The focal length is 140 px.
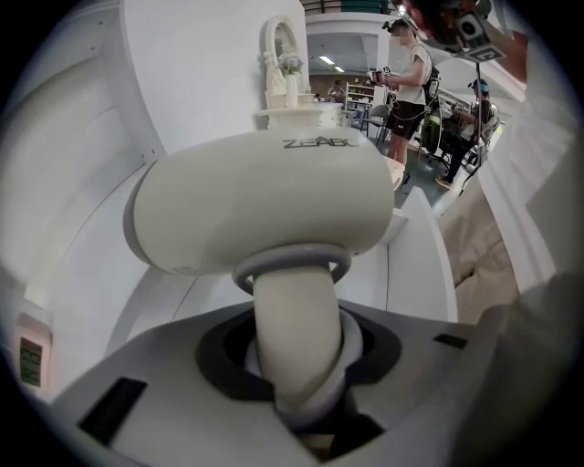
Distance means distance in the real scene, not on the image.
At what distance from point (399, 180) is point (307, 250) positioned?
3.775 feet

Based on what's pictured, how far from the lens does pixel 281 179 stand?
58mm

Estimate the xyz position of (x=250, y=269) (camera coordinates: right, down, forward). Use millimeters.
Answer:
(-22, 19, 68)

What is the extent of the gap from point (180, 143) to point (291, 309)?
817 mm

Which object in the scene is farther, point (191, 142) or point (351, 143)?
point (191, 142)

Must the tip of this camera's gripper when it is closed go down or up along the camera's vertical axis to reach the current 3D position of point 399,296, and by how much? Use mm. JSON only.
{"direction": "down", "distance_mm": 24}

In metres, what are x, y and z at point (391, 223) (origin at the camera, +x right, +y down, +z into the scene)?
(0.144, -0.014, 0.180)

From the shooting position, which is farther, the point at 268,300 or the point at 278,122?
the point at 278,122

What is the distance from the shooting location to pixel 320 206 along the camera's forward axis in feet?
0.200

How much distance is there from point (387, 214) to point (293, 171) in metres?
0.055

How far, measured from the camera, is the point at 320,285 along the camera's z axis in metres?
0.068

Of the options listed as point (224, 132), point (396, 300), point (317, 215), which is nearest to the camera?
point (317, 215)

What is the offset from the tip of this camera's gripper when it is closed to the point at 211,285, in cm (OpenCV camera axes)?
(-14.2, 3.1, 8.7)

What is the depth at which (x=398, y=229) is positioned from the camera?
0.590 feet

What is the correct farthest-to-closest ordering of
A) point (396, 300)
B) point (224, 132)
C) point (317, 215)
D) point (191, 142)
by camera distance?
point (224, 132), point (191, 142), point (396, 300), point (317, 215)

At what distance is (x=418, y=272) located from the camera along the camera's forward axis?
11.3 centimetres

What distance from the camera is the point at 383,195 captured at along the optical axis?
0.207 ft

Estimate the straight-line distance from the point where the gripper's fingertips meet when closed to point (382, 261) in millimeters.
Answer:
156

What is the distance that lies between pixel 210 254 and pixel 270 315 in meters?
0.046

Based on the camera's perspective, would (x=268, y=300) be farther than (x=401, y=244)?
No

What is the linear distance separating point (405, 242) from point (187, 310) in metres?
0.339

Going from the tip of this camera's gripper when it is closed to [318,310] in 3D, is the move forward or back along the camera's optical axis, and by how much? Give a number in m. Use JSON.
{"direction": "back", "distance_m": 0.047}

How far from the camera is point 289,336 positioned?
5.8cm

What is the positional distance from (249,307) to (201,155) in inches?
3.67

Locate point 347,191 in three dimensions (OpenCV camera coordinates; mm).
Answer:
(25, -20, 60)

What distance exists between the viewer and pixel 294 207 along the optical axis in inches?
2.36

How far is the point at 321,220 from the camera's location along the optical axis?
63mm
